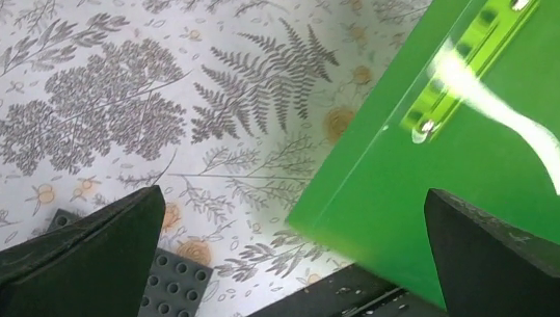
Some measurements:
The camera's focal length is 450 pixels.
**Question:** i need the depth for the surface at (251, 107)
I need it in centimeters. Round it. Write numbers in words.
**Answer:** forty centimetres

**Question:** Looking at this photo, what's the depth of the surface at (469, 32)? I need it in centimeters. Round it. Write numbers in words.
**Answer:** twenty-five centimetres

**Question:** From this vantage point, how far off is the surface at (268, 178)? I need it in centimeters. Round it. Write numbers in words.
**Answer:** thirty-nine centimetres

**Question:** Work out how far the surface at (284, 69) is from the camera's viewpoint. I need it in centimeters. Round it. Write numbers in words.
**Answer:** forty-one centimetres

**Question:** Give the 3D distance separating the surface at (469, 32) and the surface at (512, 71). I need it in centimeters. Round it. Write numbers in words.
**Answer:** four centimetres

